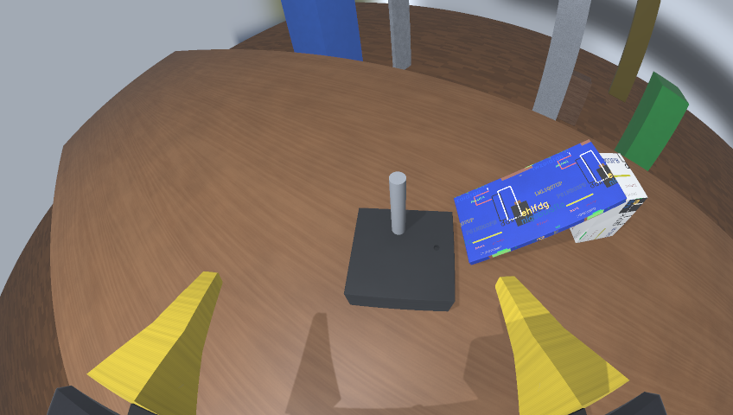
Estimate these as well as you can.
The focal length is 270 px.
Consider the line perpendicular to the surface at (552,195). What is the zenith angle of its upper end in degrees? 30 degrees.
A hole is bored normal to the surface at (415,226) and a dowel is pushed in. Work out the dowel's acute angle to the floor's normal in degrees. 0 degrees.
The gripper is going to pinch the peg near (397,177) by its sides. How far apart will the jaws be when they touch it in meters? 0.01 m.
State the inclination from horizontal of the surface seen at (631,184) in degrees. 0 degrees.
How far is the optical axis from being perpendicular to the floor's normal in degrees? 53 degrees.
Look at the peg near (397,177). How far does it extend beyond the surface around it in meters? 0.05 m.
